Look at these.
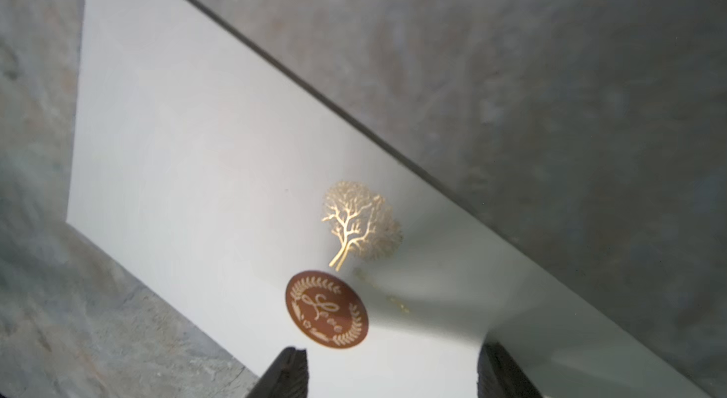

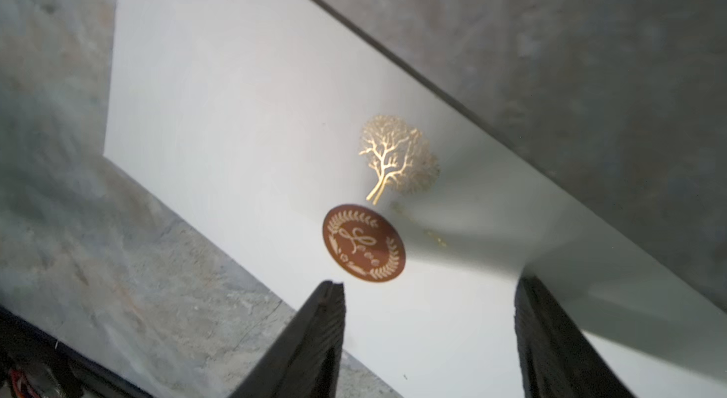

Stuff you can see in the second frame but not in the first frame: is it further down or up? down
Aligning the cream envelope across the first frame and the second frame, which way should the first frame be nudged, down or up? up
